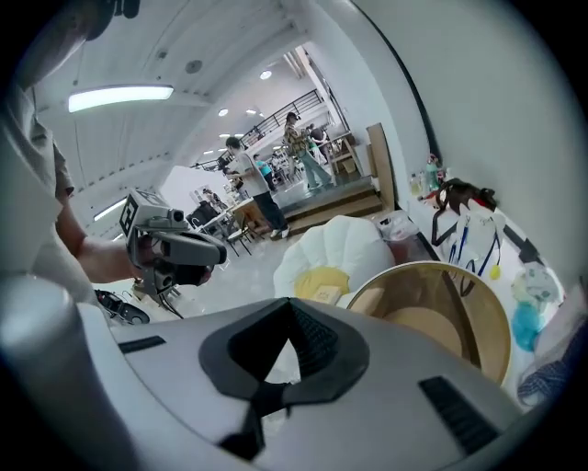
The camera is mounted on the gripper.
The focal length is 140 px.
### how far away is the point at 192,307 from the camera in this shot
~180 cm

### Now find how far the point at 192,307 is from the point at 342,200.
~296 cm

### which of the point at 281,304 and the point at 300,278 does the camera see from farther away
the point at 300,278

### Q: distance between the point at 237,234 and the point at 300,278?
~161 cm

### Given the point at 420,220 and the point at 237,234, return the one farther from the camera.
the point at 237,234

